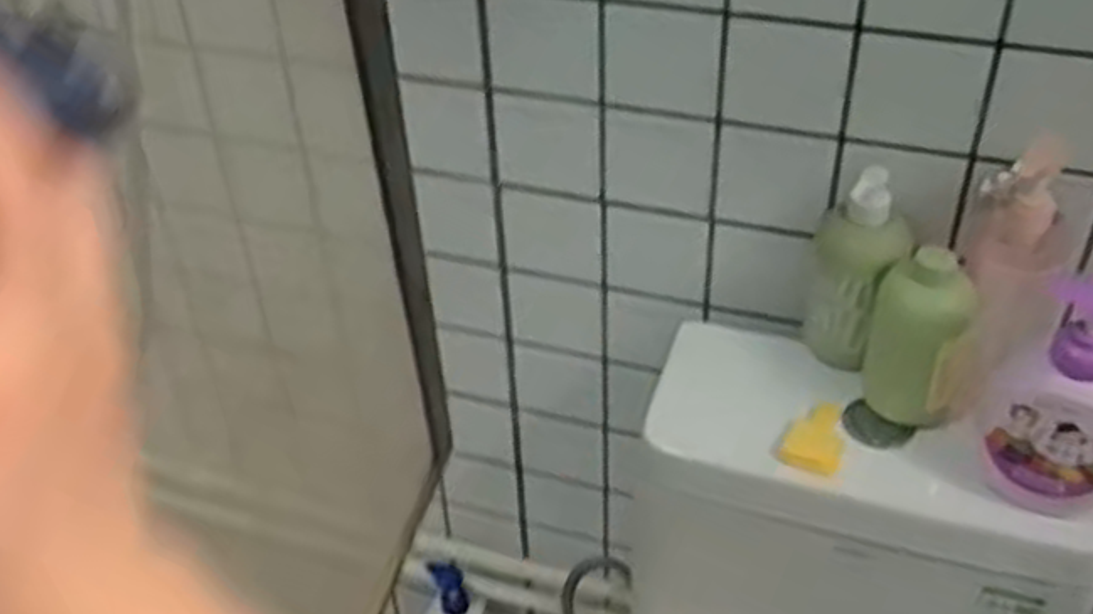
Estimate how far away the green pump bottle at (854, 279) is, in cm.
90.1
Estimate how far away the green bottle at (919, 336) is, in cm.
86.4
